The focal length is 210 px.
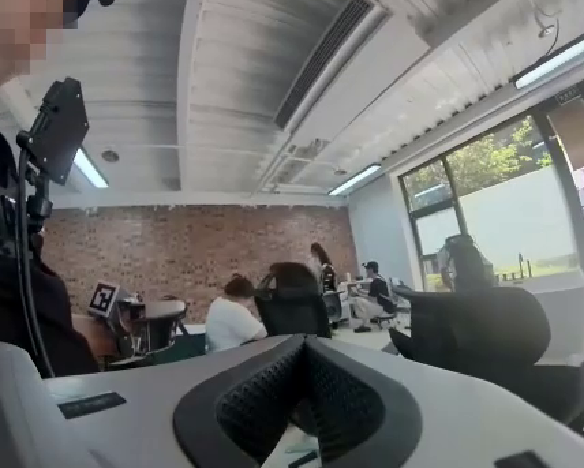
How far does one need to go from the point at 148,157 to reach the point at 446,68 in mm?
5935

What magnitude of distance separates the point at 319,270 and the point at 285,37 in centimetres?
491.0

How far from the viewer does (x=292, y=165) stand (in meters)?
5.15

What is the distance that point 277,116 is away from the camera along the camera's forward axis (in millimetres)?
2939

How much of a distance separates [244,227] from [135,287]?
316.8 centimetres

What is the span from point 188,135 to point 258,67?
191.1 centimetres

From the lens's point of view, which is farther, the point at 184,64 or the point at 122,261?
the point at 122,261

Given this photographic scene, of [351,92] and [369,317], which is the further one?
[369,317]

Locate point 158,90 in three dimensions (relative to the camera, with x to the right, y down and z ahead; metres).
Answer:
(-1.956, -2.071, 2.327)

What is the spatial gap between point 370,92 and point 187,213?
485.8 cm

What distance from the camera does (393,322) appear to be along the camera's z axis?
15.566ft

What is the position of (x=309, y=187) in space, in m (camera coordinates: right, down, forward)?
(0.534, -1.471, 6.395)

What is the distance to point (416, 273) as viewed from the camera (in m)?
5.32

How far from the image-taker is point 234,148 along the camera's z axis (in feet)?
13.49

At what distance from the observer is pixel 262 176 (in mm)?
5306

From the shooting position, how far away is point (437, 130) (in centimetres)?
401.8

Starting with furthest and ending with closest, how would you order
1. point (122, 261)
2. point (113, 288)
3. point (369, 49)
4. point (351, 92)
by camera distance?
1. point (122, 261)
2. point (351, 92)
3. point (369, 49)
4. point (113, 288)

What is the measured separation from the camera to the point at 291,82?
266.1 cm

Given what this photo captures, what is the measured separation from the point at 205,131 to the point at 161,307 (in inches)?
151.22

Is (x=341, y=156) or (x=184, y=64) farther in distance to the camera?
(x=341, y=156)

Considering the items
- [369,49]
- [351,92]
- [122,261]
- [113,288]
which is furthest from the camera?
[122,261]

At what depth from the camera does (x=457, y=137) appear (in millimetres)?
3791

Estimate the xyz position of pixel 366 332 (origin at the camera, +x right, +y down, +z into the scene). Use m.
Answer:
(1.851, 2.482, 4.734)
